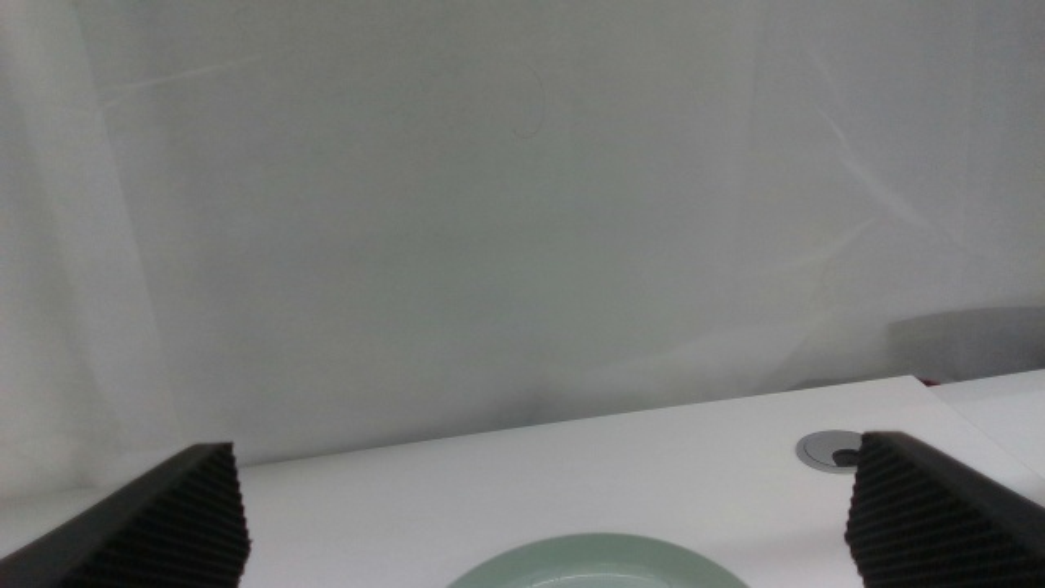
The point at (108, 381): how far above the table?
0.086 m.
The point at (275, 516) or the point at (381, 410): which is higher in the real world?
The point at (381, 410).
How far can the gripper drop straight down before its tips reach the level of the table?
0.216 m.
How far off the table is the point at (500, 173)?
0.210 m.
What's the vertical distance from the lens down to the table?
0.280 m.
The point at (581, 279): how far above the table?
0.115 m.
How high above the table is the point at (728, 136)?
0.215 m.
